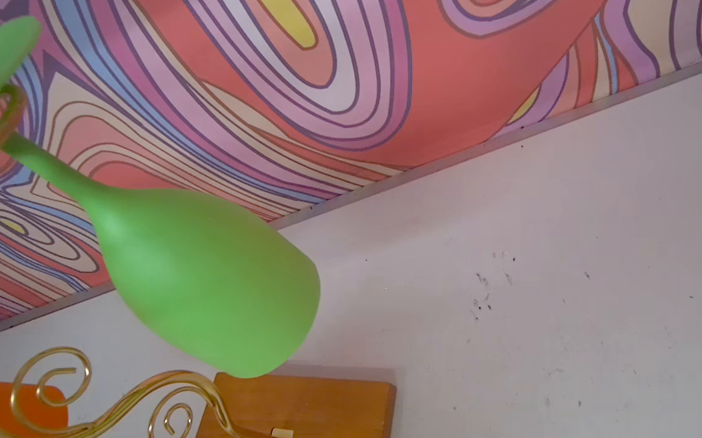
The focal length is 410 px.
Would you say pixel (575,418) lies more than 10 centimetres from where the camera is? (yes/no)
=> Yes
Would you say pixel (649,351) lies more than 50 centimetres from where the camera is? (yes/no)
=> No
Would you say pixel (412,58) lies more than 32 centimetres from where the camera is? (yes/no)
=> Yes
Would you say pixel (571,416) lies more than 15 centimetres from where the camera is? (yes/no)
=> Yes
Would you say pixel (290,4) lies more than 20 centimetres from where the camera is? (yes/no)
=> Yes
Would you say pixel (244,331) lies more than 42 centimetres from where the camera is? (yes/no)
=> No
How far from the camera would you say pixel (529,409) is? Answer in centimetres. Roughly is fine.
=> 33 centimetres
